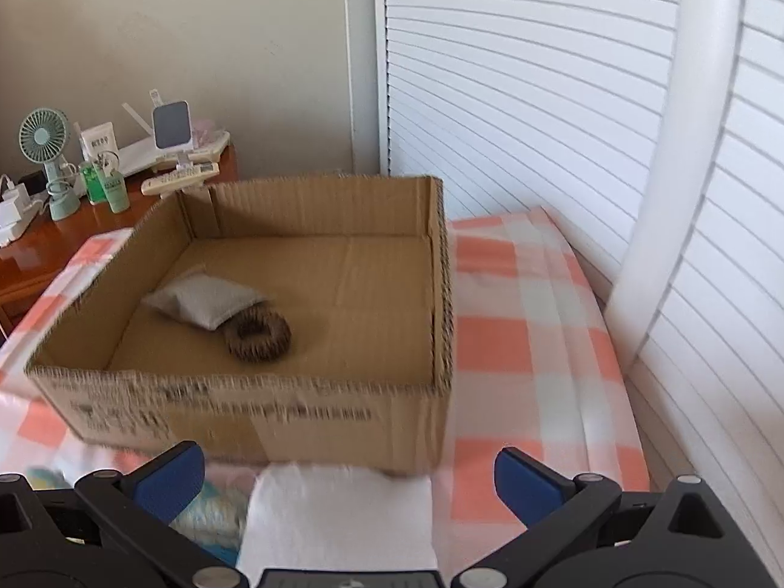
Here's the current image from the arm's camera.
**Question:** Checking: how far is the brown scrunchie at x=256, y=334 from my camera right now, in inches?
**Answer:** Looks like 12.4 in.

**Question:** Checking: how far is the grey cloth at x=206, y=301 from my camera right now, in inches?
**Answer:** Looks like 12.4 in.

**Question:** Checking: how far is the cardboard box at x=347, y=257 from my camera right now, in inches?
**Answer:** Looks like 15.5 in.

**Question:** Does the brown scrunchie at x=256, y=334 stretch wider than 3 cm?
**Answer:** Yes

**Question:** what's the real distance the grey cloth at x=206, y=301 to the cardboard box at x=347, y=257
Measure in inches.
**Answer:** Approximately 5.4 in.

